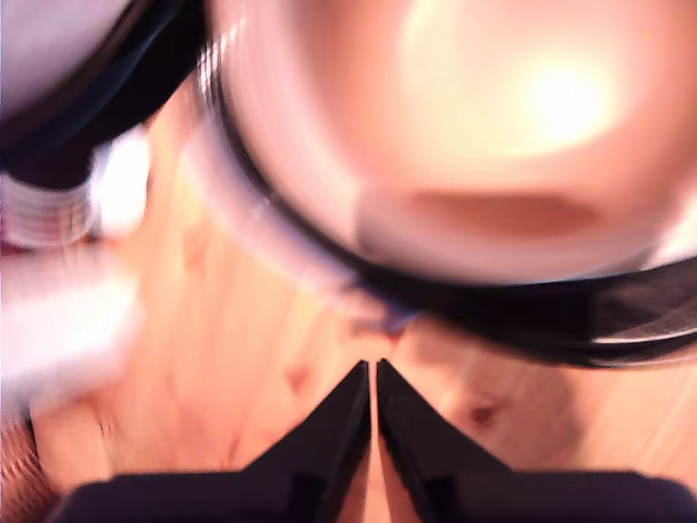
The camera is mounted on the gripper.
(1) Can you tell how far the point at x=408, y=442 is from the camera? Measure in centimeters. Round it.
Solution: I'd estimate 9 cm.
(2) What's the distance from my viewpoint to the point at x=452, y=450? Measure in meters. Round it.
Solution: Estimated at 0.08 m.
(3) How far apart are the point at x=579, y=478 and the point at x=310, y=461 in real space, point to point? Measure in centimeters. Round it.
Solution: Roughly 4 cm in a straight line.
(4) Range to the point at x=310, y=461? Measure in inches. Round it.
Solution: Its depth is about 3 in.
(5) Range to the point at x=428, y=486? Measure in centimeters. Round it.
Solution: 7 cm.
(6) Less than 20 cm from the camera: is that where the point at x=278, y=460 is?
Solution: Yes.
